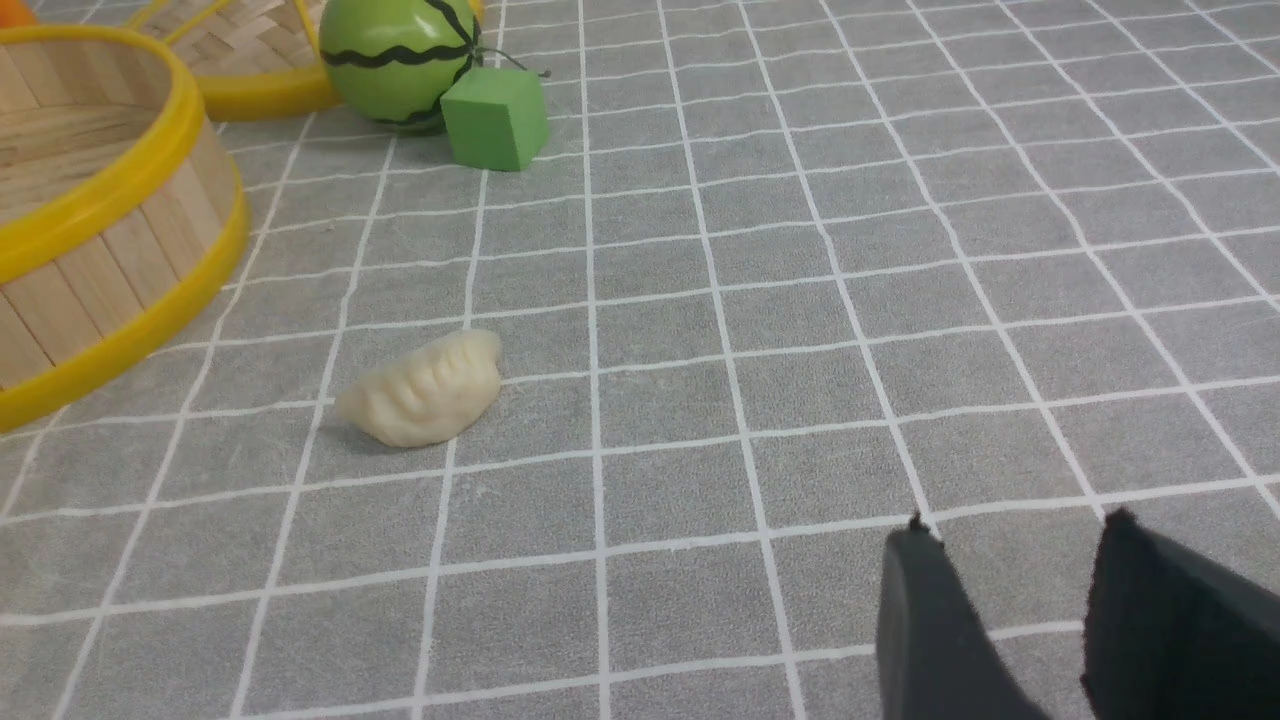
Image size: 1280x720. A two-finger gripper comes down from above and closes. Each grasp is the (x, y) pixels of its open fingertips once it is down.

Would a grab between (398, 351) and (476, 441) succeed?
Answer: Yes

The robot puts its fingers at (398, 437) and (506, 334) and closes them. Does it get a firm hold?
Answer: No

